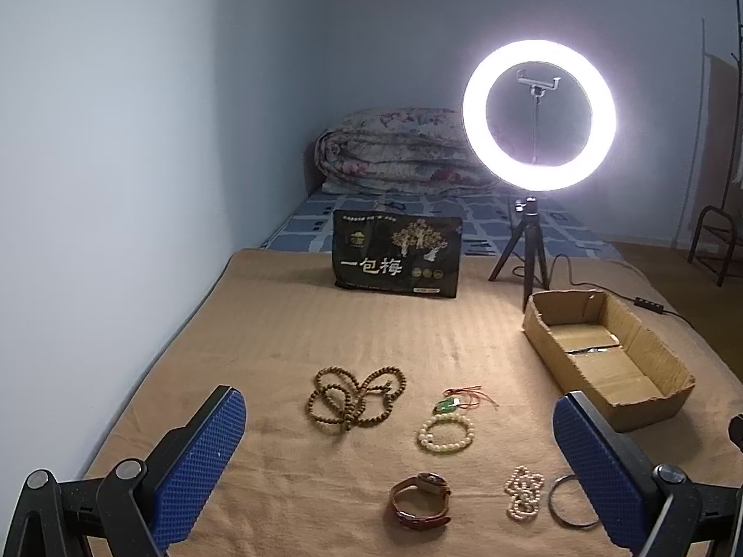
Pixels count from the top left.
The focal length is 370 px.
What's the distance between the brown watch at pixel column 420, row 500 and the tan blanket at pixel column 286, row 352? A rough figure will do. 29 cm
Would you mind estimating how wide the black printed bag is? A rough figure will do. 15 cm
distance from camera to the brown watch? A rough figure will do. 32 cm
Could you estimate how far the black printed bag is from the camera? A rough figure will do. 67 cm
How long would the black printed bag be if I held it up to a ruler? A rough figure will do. 23 cm
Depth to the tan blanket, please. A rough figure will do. 52 cm
